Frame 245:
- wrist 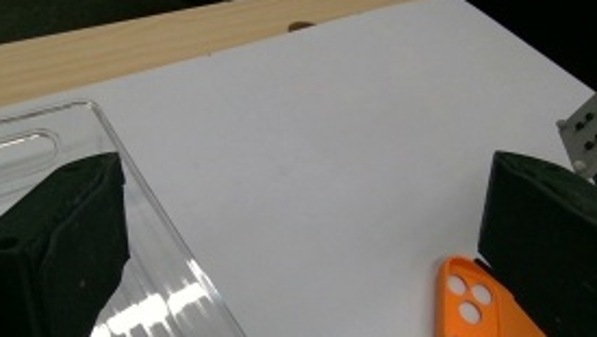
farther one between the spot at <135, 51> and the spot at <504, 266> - the spot at <135, 51>
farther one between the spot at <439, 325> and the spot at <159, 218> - the spot at <439, 325>
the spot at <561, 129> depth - 0.300m
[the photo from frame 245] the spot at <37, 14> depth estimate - 1.362m
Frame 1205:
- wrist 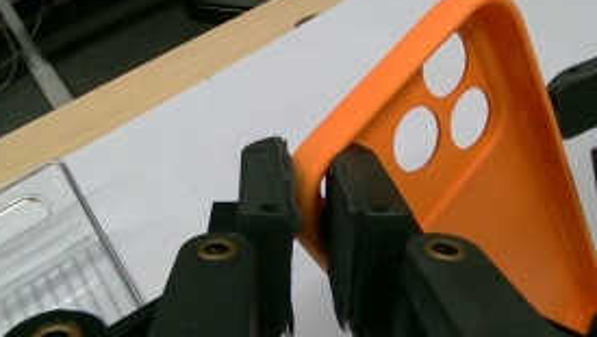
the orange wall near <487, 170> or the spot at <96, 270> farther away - the spot at <96, 270>
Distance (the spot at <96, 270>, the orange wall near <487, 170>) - 0.262m
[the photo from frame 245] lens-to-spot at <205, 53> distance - 0.462m
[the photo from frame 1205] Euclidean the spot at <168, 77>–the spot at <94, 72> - 1.213m
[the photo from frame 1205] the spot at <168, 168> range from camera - 0.363m
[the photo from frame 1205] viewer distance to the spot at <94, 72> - 1.534m
